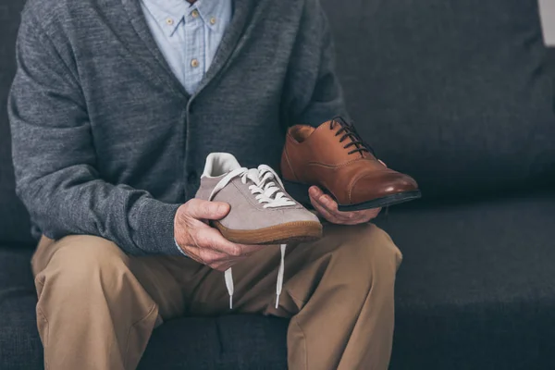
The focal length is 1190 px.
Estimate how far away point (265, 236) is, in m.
1.62
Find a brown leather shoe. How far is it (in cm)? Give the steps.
Location: (340, 167)
Edge pixels: (285, 145), (418, 197)
Apparent span = √((418 − 285)² + (197 − 145)²) = 143 px
Real span ≈ 22.0 cm
Depth = focal length × real span ÷ apparent span = 1190 × 22.0 ÷ 143 = 183.1 cm
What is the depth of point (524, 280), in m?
1.99
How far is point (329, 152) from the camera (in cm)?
184.6
